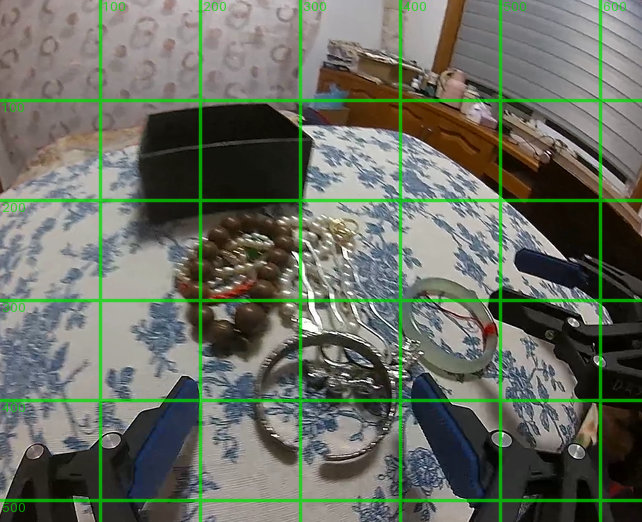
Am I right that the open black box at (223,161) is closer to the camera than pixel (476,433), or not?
no
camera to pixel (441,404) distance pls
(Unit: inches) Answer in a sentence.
Pixel (441,404) sits 3.4 in from the camera.
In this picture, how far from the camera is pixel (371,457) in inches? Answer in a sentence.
Measured from the camera, pixel (371,457) is 4.4 in away.
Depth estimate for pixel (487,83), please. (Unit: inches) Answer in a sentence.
Relative to the camera, pixel (487,83) sits at a depth of 56.0 in.
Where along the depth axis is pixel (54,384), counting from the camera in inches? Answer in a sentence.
By my estimate, pixel (54,384) is 3.8 in from the camera.
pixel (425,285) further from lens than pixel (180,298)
yes
